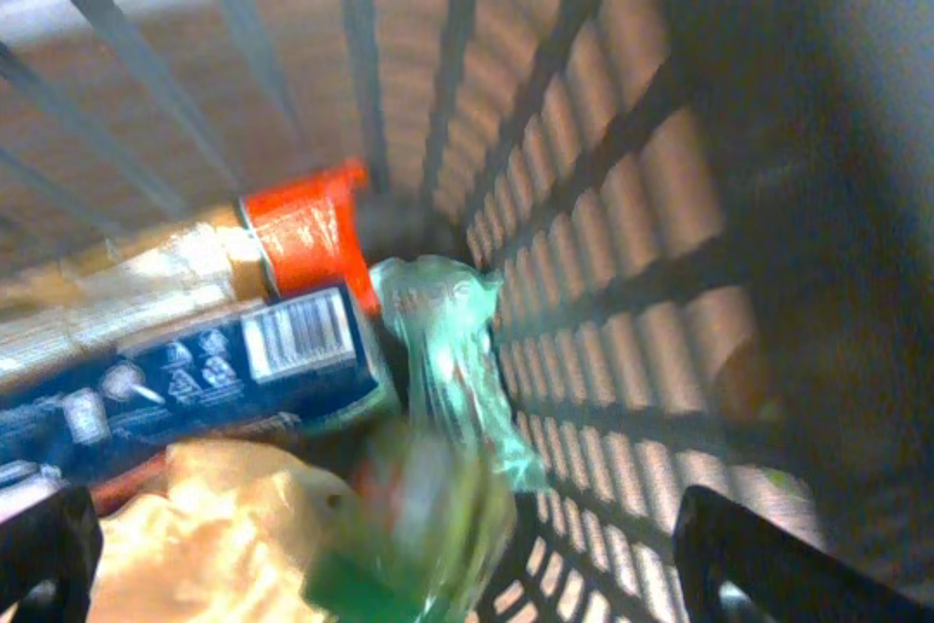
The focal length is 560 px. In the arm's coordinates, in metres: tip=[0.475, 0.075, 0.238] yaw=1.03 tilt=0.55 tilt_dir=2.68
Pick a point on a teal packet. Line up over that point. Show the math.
Teal packet: pixel (438, 300)
Going straight down, the gripper lands at: (408, 424)
Error right in the image ~ 0.015 m
Error up in the image ~ 0.060 m
Image right, in the arm's axes = (cos(yaw), sin(yaw)) = (cos(1.03), sin(1.03)) = (0.515, 0.857)
Image up, in the arm's axes = (-sin(yaw), cos(yaw)) = (-0.857, 0.515)
Move = error right * image right + error up * image up = 0.015 * (0.515, 0.857) + 0.060 * (-0.857, 0.515) = (-0.044, 0.044) m
Target = tip + move = (0.475, 0.075) + (-0.044, 0.044) = (0.431, 0.119) m
Length of the move = sqrt((-0.044)**2 + 0.044**2) = 0.062 m
Lined up already (within 0.02 m)? 0.062 >= 0.02, so no
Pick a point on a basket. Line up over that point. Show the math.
Basket: pixel (623, 147)
Going straight down, the gripper lands at: (408, 424)
Error right in the image ~ 0.054 m
Error up in the image ~ 0.078 m
Image right, in the arm's axes = (cos(yaw), sin(yaw)) = (cos(1.03), sin(1.03)) = (0.515, 0.857)
Image up, in the arm's axes = (-sin(yaw), cos(yaw)) = (-0.857, 0.515)
Move = error right * image right + error up * image up = 0.054 * (0.515, 0.857) + 0.078 * (-0.857, 0.515) = (-0.039, 0.086) m
Target = tip + move = (0.475, 0.075) + (-0.039, 0.086) = (0.436, 0.161) m
Length of the move = sqrt((-0.039)**2 + 0.086**2) = 0.094 m
Lined up already (within 0.02 m)? 0.094 >= 0.02, so no
